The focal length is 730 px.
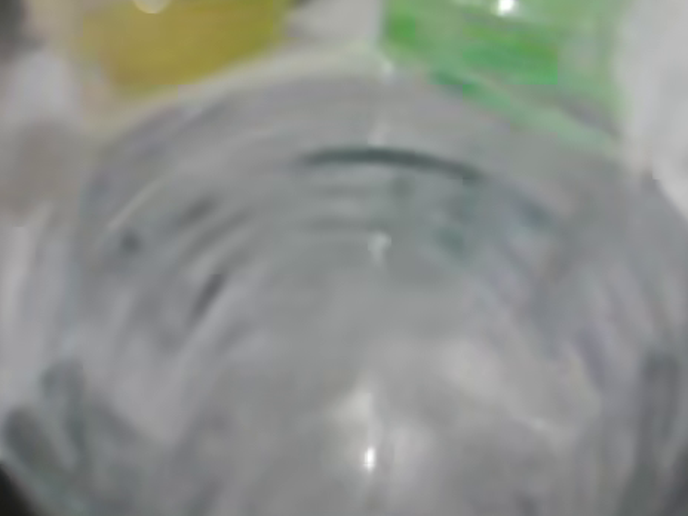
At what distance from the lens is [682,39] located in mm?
235

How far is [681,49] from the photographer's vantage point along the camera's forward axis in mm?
231

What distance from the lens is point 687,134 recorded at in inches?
7.97

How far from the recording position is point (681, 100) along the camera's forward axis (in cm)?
21.3

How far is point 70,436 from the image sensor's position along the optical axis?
0.284 ft

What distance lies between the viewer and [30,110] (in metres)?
0.223

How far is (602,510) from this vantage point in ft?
0.259

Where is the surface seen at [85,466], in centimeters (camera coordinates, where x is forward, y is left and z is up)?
(8.0, 2.7, -2.2)

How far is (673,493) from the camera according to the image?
0.072 m

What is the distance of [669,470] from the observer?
0.250 ft
